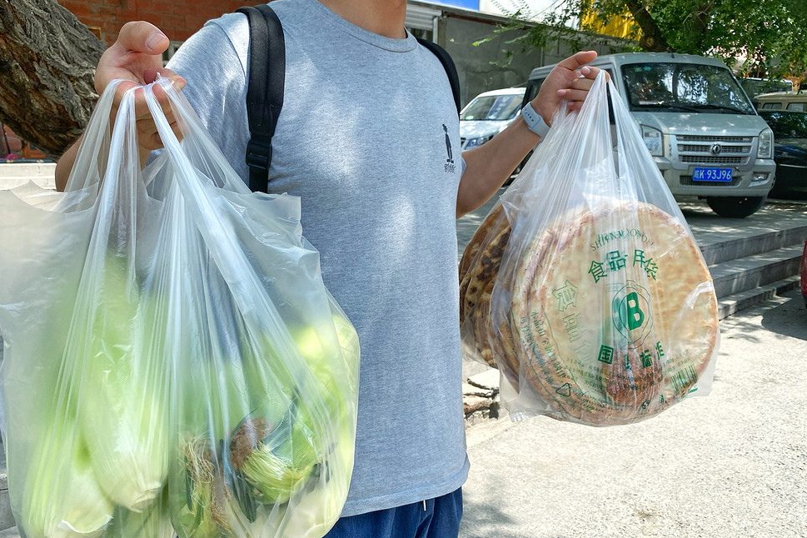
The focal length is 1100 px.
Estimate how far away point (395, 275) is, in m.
1.283
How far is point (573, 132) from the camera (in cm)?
154.5
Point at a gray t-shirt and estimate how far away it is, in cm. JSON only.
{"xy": [366, 221], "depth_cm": 125.8}
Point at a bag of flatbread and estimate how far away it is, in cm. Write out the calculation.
Position in the image: (591, 278)
Opposite edges: (596, 78), (600, 424)
Size in the image = √((600 − 596)² + (424 − 78)²) = 346 px
Physical size ≈ 46.6 cm
Distance from the camera = focal length × physical size ÷ size in the image = 1100 × 46.6 ÷ 346 = 148.2 cm
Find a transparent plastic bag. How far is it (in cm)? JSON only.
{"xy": [166, 366], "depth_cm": 112.4}
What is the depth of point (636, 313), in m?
1.442
